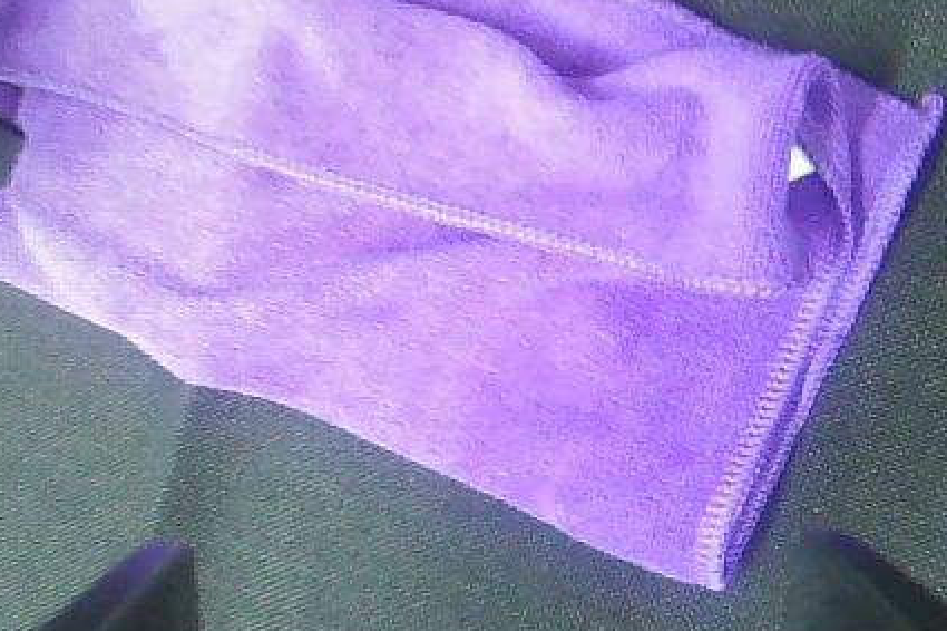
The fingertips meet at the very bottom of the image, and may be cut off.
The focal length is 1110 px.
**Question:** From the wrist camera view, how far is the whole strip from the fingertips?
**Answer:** Around 6 in

